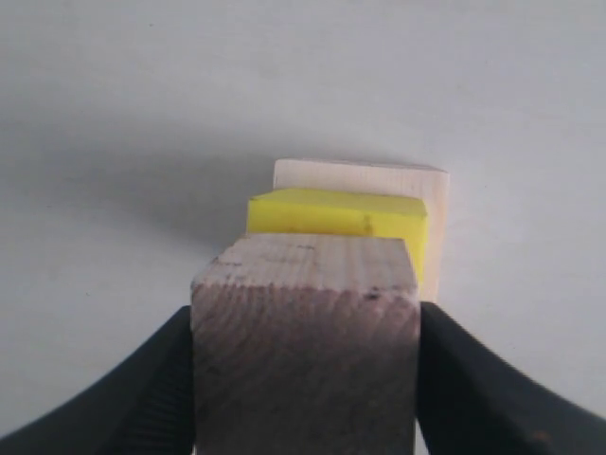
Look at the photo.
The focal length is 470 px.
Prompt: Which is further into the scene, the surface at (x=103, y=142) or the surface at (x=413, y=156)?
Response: Probably the surface at (x=103, y=142).

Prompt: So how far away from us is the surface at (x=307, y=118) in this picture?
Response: Close to 0.292 metres.

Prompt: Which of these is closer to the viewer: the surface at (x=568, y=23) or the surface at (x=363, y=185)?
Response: The surface at (x=363, y=185) is closer to the camera.

